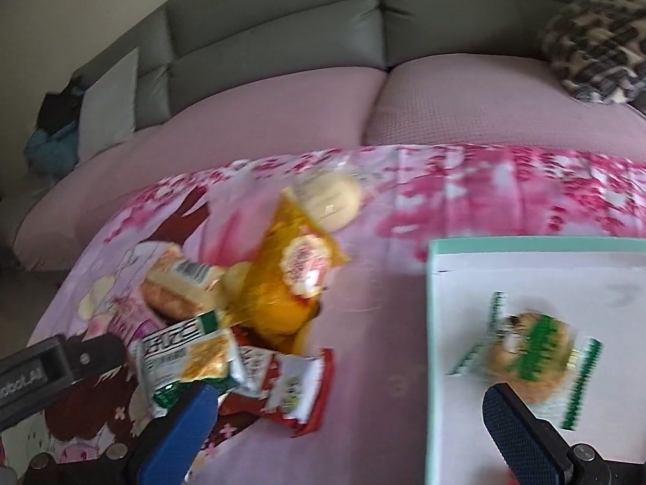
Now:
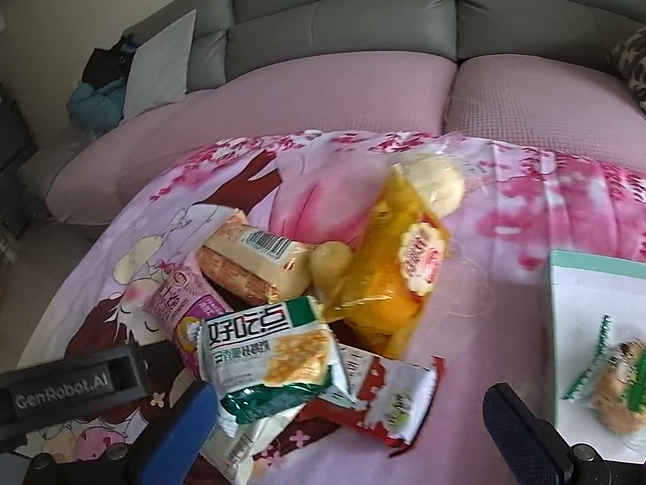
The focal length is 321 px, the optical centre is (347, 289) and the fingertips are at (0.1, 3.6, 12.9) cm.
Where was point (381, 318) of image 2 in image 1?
[274, 321]
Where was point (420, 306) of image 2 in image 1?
[316, 307]
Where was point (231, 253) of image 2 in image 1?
[166, 282]
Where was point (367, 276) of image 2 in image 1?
[256, 287]
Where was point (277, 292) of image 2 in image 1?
[202, 310]
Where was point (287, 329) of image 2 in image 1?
[199, 337]
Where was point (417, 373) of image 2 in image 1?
[305, 363]
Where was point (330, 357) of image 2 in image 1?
[229, 355]
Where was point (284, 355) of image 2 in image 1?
[196, 357]
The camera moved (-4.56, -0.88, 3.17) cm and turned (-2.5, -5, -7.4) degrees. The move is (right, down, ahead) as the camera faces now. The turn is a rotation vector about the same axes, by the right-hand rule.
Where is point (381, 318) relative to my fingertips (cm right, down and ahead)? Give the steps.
Same point in image 1: (274, 321)
Lens distortion: small
With the camera's turn undone = (274, 321) rotated by (2.5, 5, 7.4) degrees = (301, 299)
Shift in x = 301 - 381 = -80 px
Pixels from centre = 301 - 347 = -46 px
Depth = (focal length * move right - pixels from centre * move ahead) / shift = (321 * (-4.56) - (-46) * 3.17) / (-80) = (-1463.76 - (-145.82)) / (-80) = -1317.94 / (-80) = 16.5 cm
Right of the camera = (x - centre x) * depth / focal length = (381 - 347) * 16.5 / 321 = 1.7 cm
Down from the camera = (y - centre y) * depth / focal length = (318 - 289) * 16.5 / 321 = 1.5 cm
From the fingertips = (right, down, depth) - fingertips = (1.7, 1.5, 16.5) - (0.1, 3.6, 12.9) = (1.6, -2.1, 3.6) cm
Between the fingers? no
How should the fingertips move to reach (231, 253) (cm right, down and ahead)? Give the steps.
Same point in image 1: (166, 282)
Lens distortion: too large to triangulate
Estimated depth: about 21.7 cm
Right of the camera: about -8.3 cm
Down from the camera: about -2.5 cm
From the fingertips = (right, down, depth) - fingertips = (-8.3, -2.5, 21.7) - (0.1, 3.6, 12.9) = (-8.4, -6.1, 8.8) cm
Between the fingers? no
